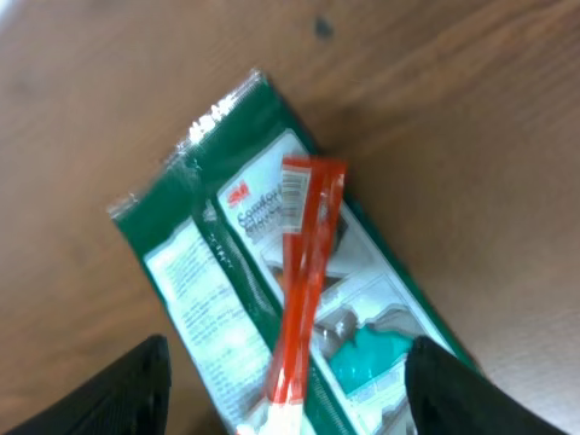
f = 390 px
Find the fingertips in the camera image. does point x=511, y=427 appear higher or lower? Point x=511, y=427 is lower in the camera image.
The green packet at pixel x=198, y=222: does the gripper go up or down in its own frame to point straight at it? Go down.
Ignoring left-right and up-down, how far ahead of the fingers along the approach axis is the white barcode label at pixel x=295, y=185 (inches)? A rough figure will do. 5 inches more.
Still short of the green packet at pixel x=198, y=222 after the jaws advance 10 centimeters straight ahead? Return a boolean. True
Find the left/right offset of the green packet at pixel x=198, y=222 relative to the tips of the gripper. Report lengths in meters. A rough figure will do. Just about 0.05 meters to the left.
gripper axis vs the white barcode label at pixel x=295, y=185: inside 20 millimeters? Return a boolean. True
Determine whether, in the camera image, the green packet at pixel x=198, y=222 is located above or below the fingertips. In the camera image, the green packet at pixel x=198, y=222 is above the fingertips.
